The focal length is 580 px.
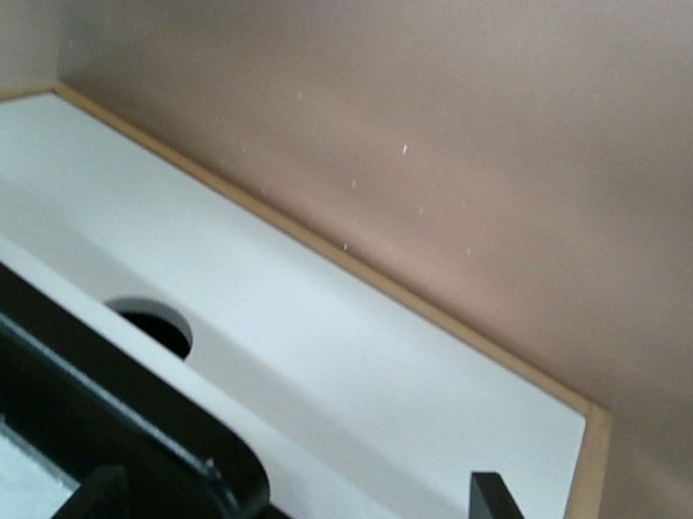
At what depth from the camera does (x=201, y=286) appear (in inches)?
9.39

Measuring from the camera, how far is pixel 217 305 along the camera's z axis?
9.17 inches

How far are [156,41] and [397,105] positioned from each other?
12.9 cm

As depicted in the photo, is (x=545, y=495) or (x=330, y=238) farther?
(x=330, y=238)

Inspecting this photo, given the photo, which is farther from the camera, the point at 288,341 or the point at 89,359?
the point at 288,341

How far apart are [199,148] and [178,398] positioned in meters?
0.17

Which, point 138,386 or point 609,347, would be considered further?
point 609,347

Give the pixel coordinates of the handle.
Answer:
[56, 376]

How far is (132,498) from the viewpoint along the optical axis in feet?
0.51

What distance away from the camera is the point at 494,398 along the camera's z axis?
23.6cm

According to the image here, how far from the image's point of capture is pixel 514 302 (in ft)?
0.83

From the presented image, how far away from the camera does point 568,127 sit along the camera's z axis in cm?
21.5

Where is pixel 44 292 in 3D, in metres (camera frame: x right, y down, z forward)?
(-0.095, 0.010, 0.180)

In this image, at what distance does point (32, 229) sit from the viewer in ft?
0.77

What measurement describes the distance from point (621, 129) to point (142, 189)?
0.21 metres

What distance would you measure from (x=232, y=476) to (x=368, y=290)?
0.13 metres

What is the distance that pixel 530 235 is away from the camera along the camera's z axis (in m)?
0.24

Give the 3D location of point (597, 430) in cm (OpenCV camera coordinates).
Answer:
(10.5, 7.1, 23.9)
